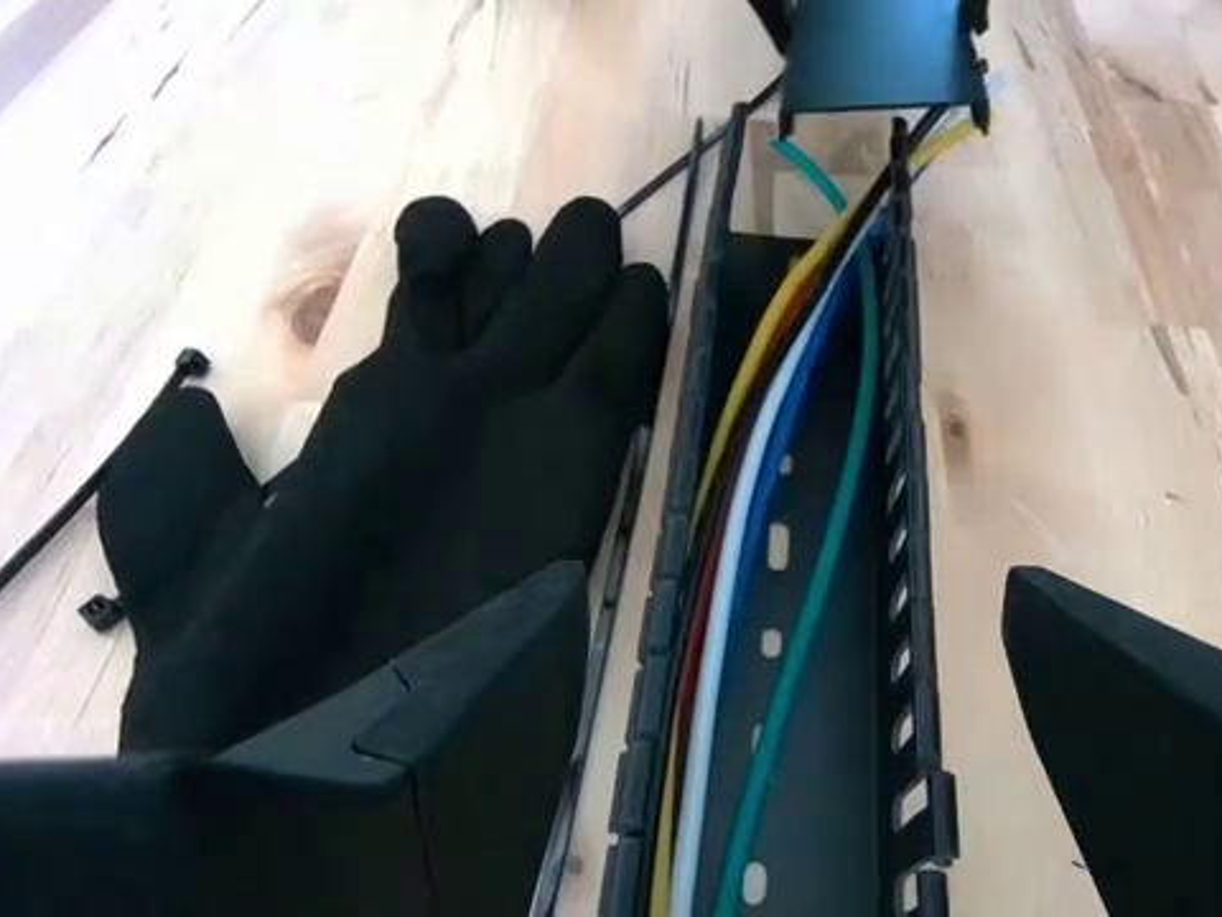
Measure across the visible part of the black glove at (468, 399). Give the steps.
True span ≈ 14.9 cm
Edge pixels: (116, 579), (665, 299)
Span in the image = √((665 - 116)² + (579 - 299)²) = 616 px
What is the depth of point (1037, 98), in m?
0.32
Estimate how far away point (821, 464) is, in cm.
20.6
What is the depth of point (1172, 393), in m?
0.23
